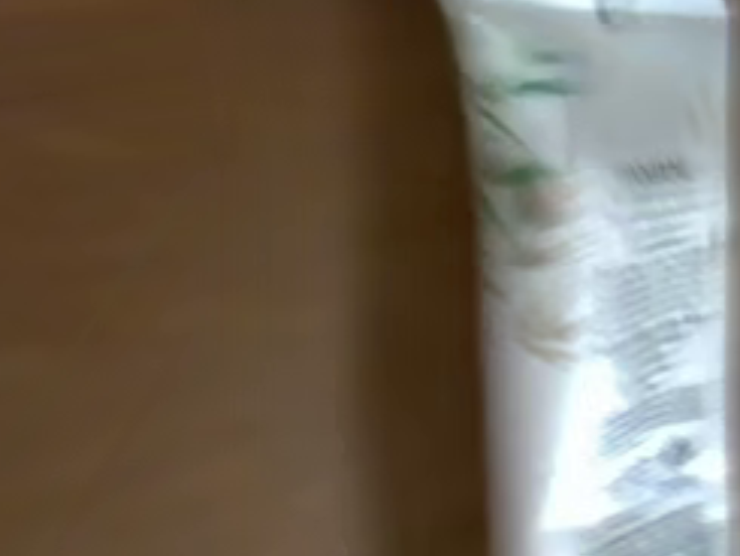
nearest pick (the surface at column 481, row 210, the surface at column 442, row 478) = surface at column 481, row 210
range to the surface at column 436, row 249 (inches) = 8
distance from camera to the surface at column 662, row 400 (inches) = 8
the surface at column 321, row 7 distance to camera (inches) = 7
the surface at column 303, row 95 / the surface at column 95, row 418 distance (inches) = 3
